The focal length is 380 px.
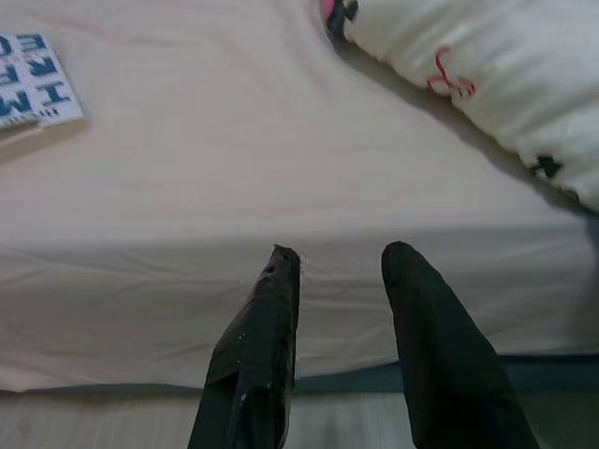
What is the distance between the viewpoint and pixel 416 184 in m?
0.282

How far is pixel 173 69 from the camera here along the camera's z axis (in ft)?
1.368

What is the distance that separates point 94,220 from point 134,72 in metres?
0.203

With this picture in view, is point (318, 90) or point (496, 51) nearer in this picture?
point (496, 51)

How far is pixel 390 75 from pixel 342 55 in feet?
0.205

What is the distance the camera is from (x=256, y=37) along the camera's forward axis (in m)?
0.438

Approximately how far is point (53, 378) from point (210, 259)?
0.291 meters

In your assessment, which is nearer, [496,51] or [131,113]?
[496,51]

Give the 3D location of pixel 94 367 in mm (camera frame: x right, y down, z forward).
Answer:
(-220, 148, 404)

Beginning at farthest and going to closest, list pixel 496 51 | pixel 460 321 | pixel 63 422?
pixel 63 422 > pixel 496 51 > pixel 460 321

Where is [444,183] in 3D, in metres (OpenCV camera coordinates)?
(0.102, -0.031, 0.278)

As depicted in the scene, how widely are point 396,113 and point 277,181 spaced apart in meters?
0.119

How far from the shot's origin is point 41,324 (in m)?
0.348

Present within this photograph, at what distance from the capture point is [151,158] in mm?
336

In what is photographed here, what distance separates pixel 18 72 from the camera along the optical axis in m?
0.408

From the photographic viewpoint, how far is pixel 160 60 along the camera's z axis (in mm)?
432

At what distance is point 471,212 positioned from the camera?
265 millimetres

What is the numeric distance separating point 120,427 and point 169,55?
558 millimetres

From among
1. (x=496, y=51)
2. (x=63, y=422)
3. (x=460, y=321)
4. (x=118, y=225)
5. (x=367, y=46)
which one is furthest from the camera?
(x=63, y=422)

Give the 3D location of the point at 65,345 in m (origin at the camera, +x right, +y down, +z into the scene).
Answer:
(-0.232, 0.116, 0.375)

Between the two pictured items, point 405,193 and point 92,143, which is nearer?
point 405,193

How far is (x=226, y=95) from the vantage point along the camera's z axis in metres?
0.378

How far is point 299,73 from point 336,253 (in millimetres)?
204
